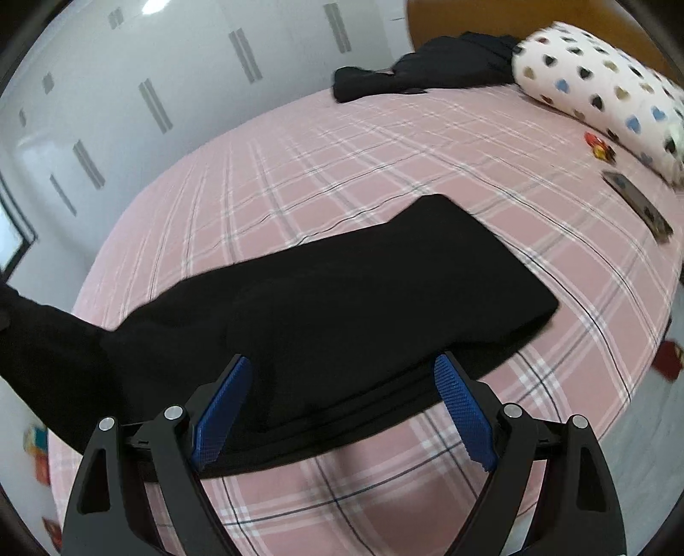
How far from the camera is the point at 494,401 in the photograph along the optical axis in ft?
0.252

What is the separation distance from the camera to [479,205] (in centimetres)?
26.1

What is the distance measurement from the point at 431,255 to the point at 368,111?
1.898ft

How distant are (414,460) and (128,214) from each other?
4.037 ft

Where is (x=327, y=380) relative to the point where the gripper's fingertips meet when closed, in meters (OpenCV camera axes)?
(-0.014, 0.027, 0.044)

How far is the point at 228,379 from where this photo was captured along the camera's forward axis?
0.308 ft

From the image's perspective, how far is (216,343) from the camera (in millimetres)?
224

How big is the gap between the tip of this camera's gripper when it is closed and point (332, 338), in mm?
61

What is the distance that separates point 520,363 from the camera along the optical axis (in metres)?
0.148

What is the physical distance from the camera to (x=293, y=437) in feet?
0.525

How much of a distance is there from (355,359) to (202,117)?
214.5 centimetres

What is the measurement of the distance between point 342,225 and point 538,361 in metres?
0.239

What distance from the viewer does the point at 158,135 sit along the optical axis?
4.529ft

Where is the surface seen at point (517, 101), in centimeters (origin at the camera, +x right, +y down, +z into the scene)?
(53.1, -57.5, 53.3)

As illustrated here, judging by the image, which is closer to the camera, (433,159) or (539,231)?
(539,231)

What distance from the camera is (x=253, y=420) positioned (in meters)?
0.168

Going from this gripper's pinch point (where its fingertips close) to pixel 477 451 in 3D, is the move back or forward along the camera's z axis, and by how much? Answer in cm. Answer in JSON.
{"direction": "back", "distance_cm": 6.4}

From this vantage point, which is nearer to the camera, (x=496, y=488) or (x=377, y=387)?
(x=496, y=488)

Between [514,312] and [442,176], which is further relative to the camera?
[442,176]

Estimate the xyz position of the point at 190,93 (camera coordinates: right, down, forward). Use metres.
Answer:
(-1.141, -1.425, 1.293)

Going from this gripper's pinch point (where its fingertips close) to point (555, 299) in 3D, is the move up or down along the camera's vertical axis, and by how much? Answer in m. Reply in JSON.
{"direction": "up", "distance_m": 0.027}

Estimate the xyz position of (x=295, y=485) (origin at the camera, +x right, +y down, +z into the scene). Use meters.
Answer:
(-0.034, 0.132, 0.137)

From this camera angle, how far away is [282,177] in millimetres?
435

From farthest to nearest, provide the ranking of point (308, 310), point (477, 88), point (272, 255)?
point (477, 88), point (272, 255), point (308, 310)

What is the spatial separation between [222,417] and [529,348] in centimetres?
19.1

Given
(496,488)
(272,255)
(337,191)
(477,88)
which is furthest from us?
(477,88)

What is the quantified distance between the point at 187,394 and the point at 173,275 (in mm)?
213
